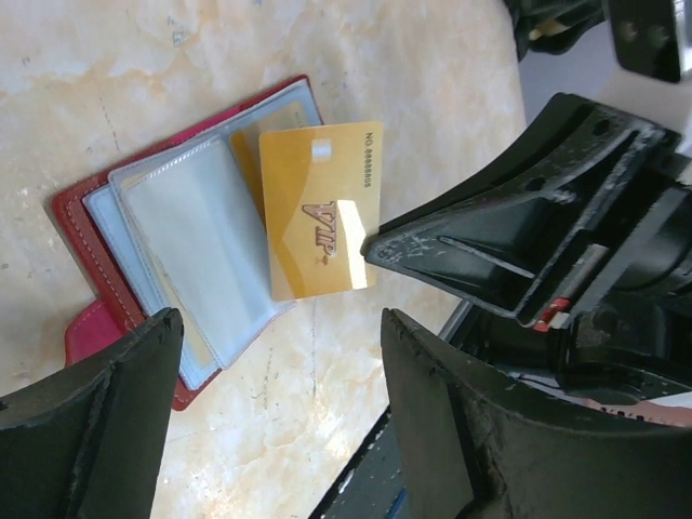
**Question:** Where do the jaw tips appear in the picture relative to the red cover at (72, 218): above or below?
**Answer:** In the picture, the jaw tips are below the red cover at (72, 218).

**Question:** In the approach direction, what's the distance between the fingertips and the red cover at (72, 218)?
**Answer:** Around 3.7 cm forward.

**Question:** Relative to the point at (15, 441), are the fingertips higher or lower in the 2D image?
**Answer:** The fingertips are higher in the 2D image.

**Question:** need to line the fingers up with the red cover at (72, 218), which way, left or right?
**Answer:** My answer: left.

